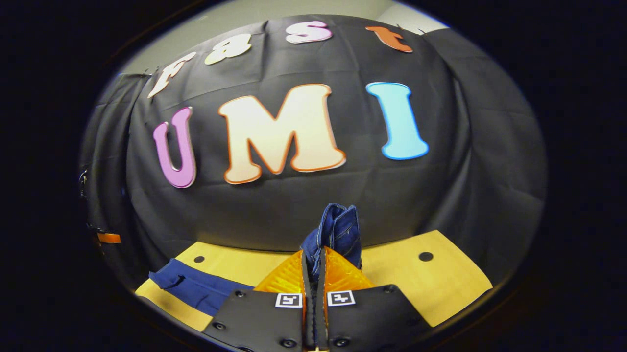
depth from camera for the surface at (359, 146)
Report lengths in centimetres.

43.0 centimetres.

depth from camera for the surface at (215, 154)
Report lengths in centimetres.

42.4 centimetres.

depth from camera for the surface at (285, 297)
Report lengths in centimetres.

6.0 centimetres.

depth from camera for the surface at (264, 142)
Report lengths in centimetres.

42.4 centimetres.

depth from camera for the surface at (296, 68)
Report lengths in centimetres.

39.3 centimetres.

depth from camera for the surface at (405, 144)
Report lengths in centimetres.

42.8 centimetres.

